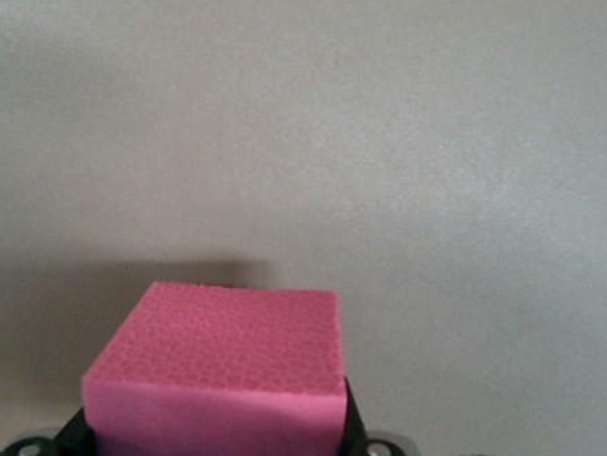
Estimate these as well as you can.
distance camera to the point at <90, 14>:
6.7 inches
the point at <268, 400> observed depth:
4.6 inches
which nearer the point at <56, 212> vs the point at <598, 239>:
the point at <56, 212>
distance from camera to the point at <235, 438>:
4.7 inches
the point at <208, 223> distance from lens:
7.6 inches
the point at <523, 19> range from camera:
8.1 inches
